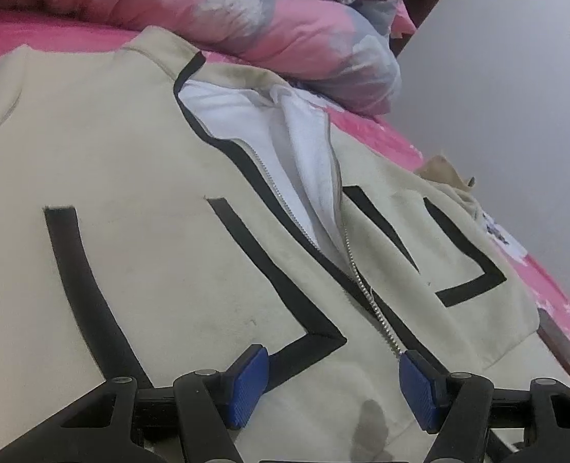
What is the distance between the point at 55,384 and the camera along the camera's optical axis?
4.05 inches

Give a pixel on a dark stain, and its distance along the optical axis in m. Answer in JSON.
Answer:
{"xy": [374, 423], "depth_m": 0.145}

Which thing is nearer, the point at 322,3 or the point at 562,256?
the point at 322,3

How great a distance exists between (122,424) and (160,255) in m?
0.11

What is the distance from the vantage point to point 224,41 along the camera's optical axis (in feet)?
1.89

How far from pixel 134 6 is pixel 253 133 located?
32.5 centimetres

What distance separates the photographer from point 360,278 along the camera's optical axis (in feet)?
0.74

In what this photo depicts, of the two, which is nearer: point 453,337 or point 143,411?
point 143,411

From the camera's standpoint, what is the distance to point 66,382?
10.6 cm

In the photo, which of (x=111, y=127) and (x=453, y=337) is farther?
(x=111, y=127)

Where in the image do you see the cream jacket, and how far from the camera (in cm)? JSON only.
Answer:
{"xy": [138, 217], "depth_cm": 18.8}

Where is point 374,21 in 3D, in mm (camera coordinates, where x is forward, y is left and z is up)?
(851, -208, 537)

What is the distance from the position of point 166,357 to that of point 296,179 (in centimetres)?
20.2

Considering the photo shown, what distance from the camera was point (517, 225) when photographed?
1337 millimetres

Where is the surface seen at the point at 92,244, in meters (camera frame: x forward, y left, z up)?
(0.157, 0.087, -0.004)

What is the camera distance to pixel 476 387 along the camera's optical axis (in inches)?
3.26

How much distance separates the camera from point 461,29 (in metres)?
1.64

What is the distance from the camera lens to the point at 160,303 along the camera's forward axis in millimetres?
152

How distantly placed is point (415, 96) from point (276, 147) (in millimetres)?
1756
